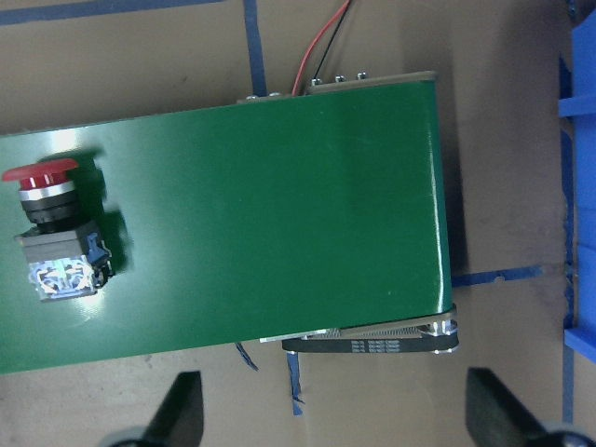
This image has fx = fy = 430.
Measured along the approach axis, the fingertips are short of the red-capped button by four inches.
Depth aside, aligning with the red-capped button needs a move of six inches to the left and three inches up.
